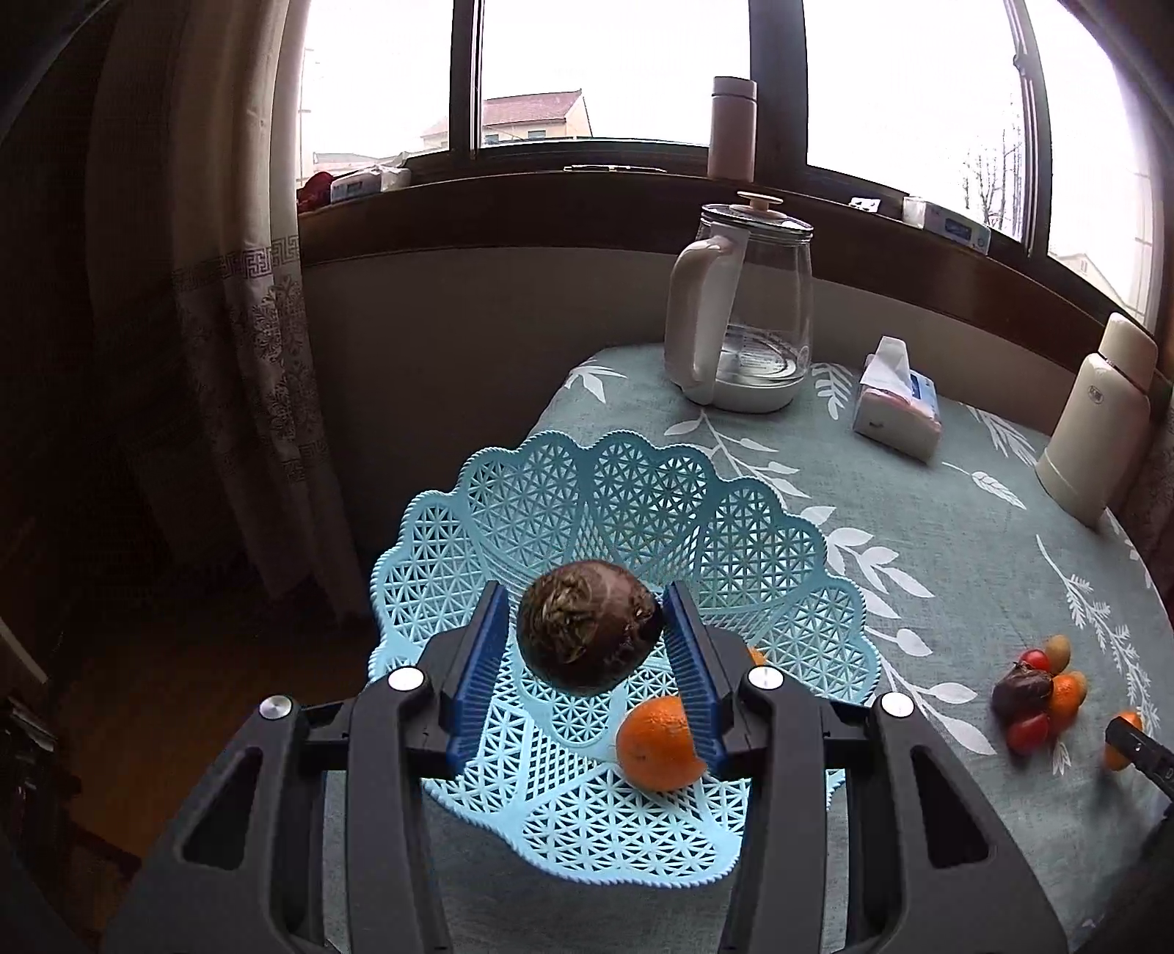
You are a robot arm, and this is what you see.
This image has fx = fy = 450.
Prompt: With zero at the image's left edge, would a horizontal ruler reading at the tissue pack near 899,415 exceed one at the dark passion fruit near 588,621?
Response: Yes

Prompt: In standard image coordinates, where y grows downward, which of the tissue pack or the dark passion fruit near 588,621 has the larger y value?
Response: The dark passion fruit

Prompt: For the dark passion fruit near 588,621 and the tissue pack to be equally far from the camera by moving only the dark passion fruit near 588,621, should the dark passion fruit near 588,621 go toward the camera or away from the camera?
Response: Away from the camera

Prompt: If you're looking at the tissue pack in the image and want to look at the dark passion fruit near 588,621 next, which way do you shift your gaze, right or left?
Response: Left

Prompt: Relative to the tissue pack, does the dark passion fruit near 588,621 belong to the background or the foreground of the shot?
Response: The foreground

